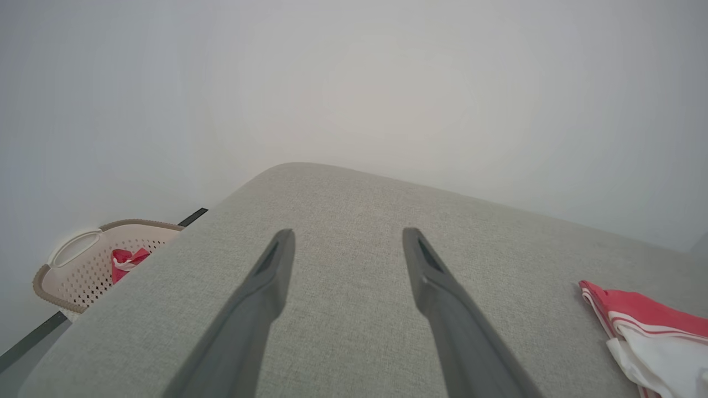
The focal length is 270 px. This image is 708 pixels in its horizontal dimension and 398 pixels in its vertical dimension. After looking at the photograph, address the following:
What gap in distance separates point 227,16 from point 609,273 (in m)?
0.844

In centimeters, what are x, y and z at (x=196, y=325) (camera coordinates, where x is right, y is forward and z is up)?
(-13.5, 22.9, -11.6)

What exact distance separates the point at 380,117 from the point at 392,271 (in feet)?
1.425

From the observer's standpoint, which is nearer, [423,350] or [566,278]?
[423,350]

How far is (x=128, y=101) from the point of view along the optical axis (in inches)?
23.62

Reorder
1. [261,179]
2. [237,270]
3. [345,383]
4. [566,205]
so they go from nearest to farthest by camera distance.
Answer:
[345,383], [237,270], [261,179], [566,205]

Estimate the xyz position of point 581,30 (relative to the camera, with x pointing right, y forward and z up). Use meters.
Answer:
(0.419, 0.479, 0.296)

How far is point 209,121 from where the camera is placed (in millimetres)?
768

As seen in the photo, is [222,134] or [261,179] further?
[222,134]

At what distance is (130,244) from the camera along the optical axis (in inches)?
25.78

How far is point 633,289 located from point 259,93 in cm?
78.1

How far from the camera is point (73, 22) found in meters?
0.459

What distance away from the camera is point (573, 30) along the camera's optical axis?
1.584 ft

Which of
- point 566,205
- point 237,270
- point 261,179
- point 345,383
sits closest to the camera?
point 345,383

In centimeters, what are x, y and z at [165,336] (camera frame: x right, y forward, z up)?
(-15.6, 21.9, -12.2)

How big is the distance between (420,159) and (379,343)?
19.82 inches

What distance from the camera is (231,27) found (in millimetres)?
621

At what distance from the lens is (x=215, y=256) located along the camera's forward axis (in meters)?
0.300

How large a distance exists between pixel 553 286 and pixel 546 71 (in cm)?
43.8

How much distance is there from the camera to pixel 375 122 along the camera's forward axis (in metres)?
0.653

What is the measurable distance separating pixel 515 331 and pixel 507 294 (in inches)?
1.72

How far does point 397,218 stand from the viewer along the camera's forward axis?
39.0 cm

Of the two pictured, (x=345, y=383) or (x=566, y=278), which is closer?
(x=345, y=383)
